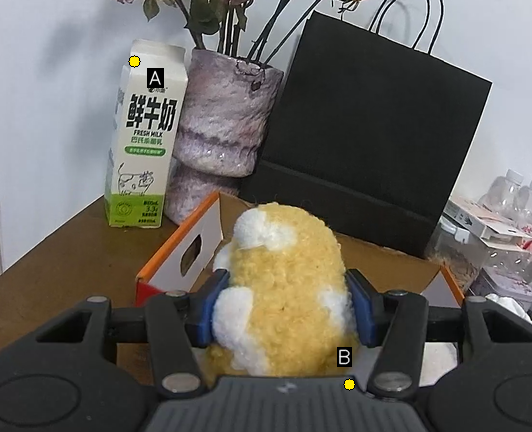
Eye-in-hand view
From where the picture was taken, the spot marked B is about 0.062 m away.
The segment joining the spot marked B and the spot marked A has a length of 0.406 m.
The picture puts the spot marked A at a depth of 0.368 m.
